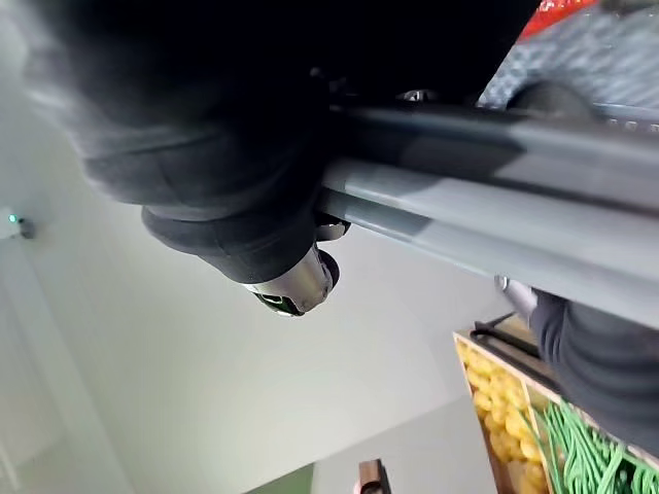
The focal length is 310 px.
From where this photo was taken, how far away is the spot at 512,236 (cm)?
6.0 centimeters
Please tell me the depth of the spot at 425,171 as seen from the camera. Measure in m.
0.066 meters
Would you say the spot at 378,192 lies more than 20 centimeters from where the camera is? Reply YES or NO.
NO
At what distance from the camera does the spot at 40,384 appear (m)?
1.394 meters
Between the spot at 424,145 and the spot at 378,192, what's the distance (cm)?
1.4 centimeters
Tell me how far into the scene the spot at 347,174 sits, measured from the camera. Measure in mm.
74 millimeters
